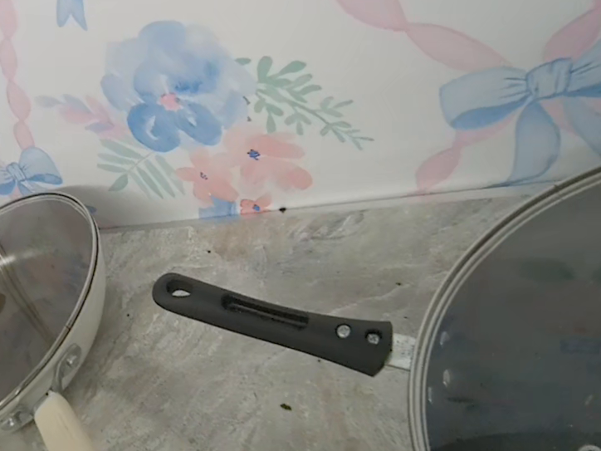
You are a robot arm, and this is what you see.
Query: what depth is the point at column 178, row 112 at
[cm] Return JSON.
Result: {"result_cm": 57.4}
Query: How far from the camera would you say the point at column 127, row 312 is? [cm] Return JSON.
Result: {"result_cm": 59.6}
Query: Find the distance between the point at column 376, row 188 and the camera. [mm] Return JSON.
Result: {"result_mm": 603}
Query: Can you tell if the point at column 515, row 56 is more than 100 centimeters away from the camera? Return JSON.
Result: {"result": false}
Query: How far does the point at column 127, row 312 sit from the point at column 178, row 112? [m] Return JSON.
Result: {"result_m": 0.211}
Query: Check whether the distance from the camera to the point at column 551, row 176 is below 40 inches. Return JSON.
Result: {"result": true}
